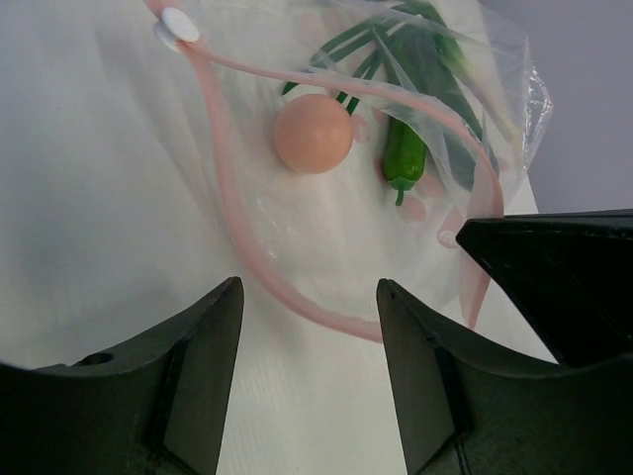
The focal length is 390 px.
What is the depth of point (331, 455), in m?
0.223
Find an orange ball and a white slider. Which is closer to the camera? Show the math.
Orange ball: pixel (314, 134), depth ~ 22.4 cm
White slider: pixel (181, 23), depth ~ 15.6 cm
Depths: 15.6 < 22.4
Answer: white slider
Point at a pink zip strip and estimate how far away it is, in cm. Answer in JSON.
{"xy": [236, 233], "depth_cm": 21.6}
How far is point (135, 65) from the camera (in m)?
0.197
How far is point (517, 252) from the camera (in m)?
0.147
